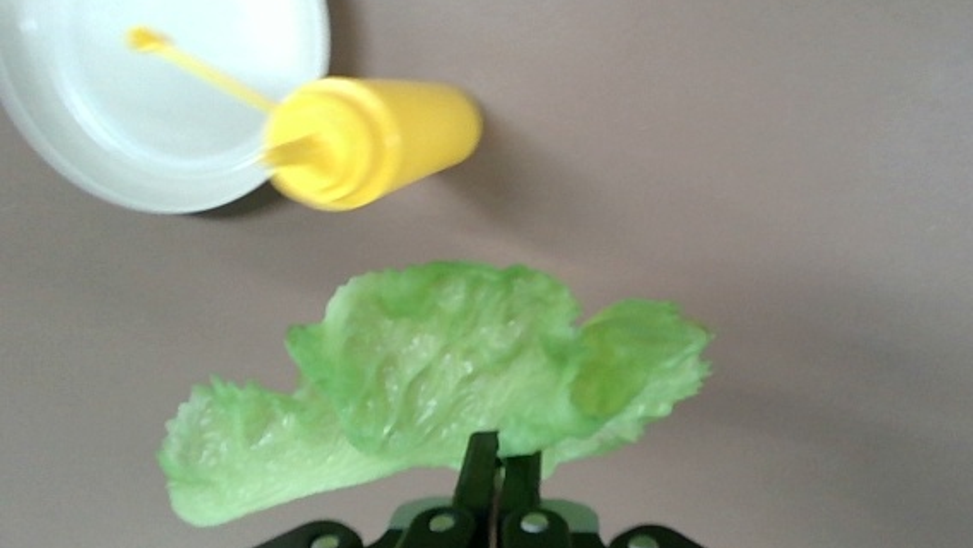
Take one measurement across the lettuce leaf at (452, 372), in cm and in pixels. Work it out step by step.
Physical span: about 13.6 cm
Edge pixels: (177, 416), (705, 333)
Span in pixels = sqrt((705 - 177)^2 + (416 - 333)^2) = 534 px
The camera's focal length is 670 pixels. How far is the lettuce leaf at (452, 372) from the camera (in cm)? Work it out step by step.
Distance = focal length * physical span / span in pixels = 670 * 13.6 / 534 = 17.1 cm
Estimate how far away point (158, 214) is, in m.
0.404
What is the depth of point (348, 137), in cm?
22.1
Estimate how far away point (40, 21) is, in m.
0.376
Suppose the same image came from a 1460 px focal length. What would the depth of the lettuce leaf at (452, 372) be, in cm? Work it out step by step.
Distance = focal length * physical span / span in pixels = 1460 * 13.6 / 534 = 37.2 cm
